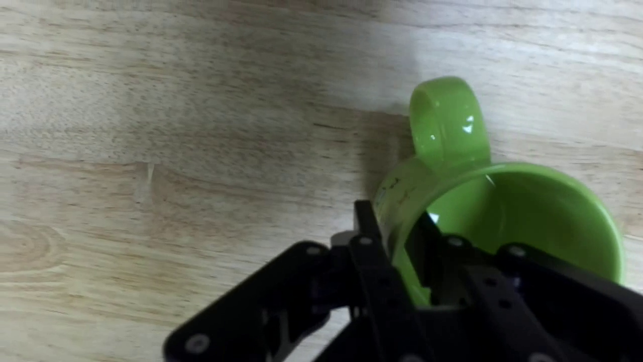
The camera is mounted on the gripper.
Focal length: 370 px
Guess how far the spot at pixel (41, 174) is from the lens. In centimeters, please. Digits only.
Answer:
23.4
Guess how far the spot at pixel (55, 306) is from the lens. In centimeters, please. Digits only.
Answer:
25.1
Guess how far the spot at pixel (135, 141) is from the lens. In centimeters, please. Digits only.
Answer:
22.9
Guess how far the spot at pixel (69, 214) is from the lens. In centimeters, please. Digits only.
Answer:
23.9
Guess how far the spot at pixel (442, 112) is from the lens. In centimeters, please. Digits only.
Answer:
16.0
